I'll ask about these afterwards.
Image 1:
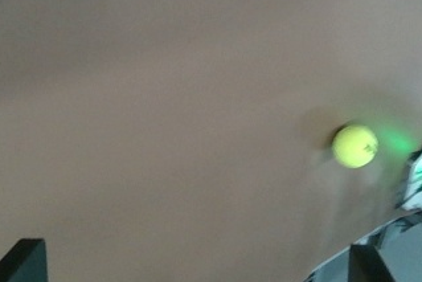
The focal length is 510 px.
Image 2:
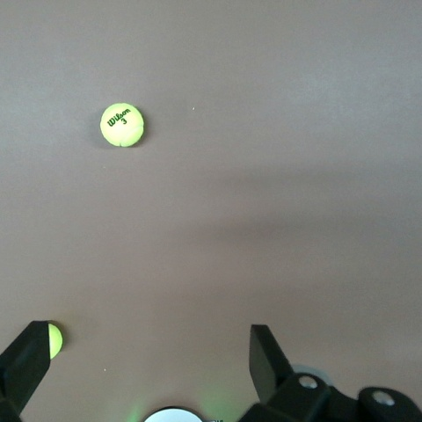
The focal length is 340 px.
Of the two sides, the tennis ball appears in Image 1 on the right.
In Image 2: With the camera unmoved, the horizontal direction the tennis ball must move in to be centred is right.
